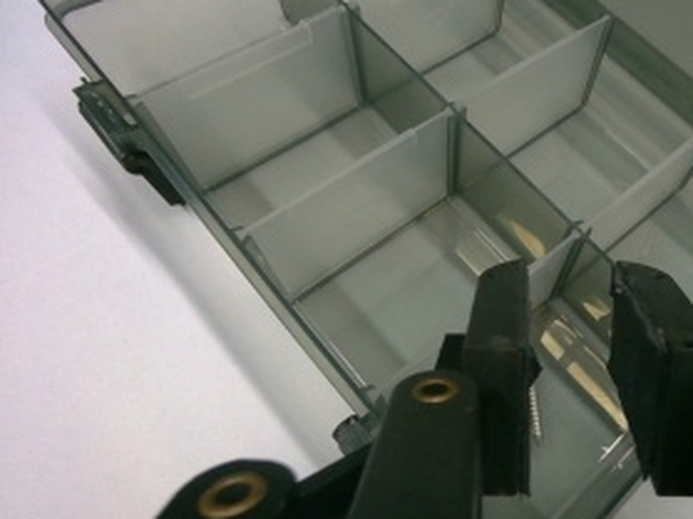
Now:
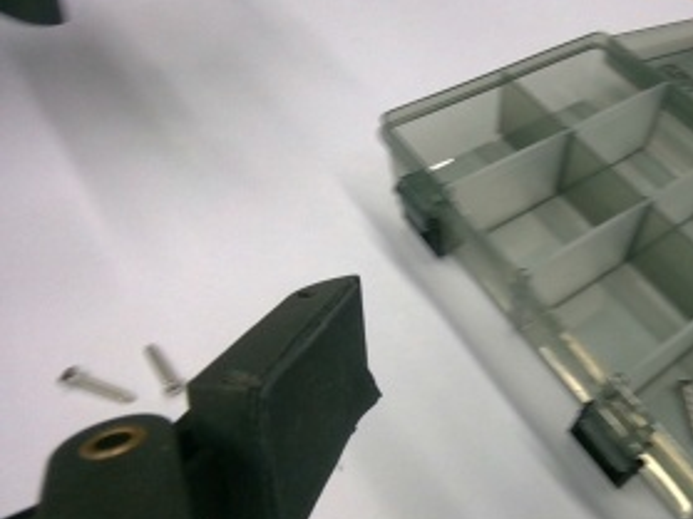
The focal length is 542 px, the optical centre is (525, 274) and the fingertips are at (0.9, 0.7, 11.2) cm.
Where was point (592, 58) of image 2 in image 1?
out of view
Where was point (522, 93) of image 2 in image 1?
out of view
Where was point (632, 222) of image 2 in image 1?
[438, 140]
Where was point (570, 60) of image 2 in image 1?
out of view
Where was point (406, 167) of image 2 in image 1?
[82, 75]
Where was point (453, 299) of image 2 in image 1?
[199, 263]
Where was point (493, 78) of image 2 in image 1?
out of view
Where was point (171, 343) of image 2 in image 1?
out of view
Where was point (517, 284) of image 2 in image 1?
[241, 247]
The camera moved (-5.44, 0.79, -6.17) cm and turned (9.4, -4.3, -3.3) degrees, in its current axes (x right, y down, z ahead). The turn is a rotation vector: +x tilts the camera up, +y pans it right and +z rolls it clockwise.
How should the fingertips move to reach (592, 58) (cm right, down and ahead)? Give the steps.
Match in image 1: out of view, so can't triangulate
Depth ≈ 28.3 cm
Right of the camera = (x − centre x) × depth / focal length = (592 − 525) × 28.3 / 542 = 3.5 cm
Down from the camera = (y − centre y) × depth / focal length = (58 − 274) × 28.3 / 542 = -11.3 cm
Offset = (right, down, depth) − fingertips = (3.5, -11.3, 28.3) − (0.9, 0.7, 11.2) = (2.6, -12.0, 17.1) cm
Would closing now pinch that exact spot? no
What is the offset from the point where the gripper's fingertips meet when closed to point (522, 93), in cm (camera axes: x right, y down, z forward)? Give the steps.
Match in image 1: out of view, so can't triangulate
Depth ≈ 24.6 cm
Right of the camera = (x − centre x) × depth / focal length = (522 − 525) × 24.6 / 542 = -0.1 cm
Down from the camera = (y − centre y) × depth / focal length = (93 − 274) × 24.6 / 542 = -8.2 cm
Offset = (right, down, depth) − fingertips = (-0.1, -8.2, 24.6) − (0.9, 0.7, 11.2) = (-1.0, -8.9, 13.4) cm
Would closing now pinch that exact spot? no
